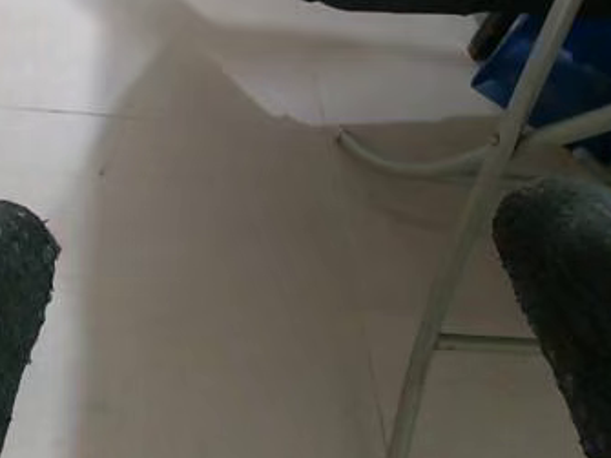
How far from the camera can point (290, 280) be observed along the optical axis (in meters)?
0.90

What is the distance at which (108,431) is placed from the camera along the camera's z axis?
74.3 centimetres

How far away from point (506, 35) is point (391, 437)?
25.84 inches

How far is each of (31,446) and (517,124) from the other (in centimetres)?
54.2

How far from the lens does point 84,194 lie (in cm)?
86.7

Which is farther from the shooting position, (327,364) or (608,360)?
(327,364)

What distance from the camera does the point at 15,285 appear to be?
0.272 feet

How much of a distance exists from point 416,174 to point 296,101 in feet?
0.72

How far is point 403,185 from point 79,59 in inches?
18.84

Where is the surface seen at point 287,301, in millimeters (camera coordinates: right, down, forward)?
(-25, 85, 880)

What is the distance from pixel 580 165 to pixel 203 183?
1.912 ft

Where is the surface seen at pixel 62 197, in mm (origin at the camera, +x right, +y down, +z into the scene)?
(-290, -36, 855)

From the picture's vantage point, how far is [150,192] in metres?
0.90

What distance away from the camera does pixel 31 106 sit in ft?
2.98

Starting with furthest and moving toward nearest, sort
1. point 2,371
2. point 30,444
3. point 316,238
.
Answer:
point 316,238 → point 30,444 → point 2,371

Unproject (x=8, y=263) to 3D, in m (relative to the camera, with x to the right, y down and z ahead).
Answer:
(-0.034, 0.004, 0.082)

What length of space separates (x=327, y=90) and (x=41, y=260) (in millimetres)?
1018

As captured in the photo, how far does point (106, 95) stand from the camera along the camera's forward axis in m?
0.95

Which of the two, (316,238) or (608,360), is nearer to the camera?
(608,360)

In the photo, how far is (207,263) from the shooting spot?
34.39 inches

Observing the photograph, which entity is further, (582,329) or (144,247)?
(144,247)

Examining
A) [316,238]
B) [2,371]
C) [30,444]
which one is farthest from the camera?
[316,238]

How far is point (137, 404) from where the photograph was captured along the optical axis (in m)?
0.77
